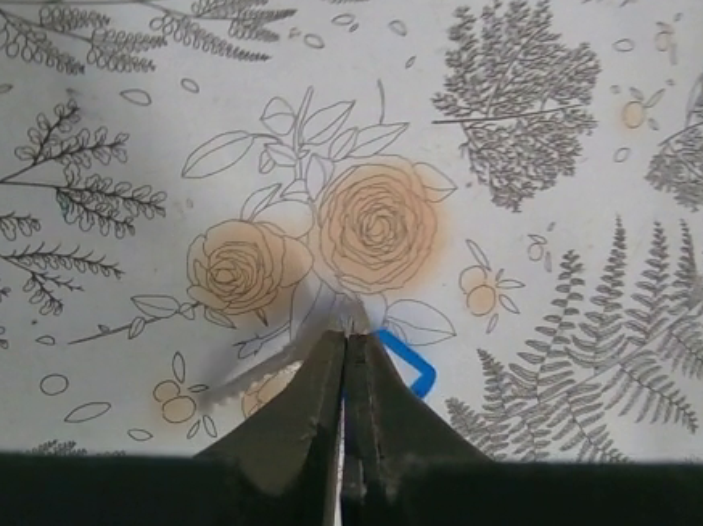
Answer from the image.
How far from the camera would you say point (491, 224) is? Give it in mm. 195 mm
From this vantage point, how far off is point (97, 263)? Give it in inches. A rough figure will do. 6 in
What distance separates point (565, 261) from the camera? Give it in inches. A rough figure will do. 8 in
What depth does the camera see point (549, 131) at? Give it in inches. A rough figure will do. 8 in
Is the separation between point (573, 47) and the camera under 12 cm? No
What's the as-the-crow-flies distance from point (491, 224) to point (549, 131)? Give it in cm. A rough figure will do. 3 cm
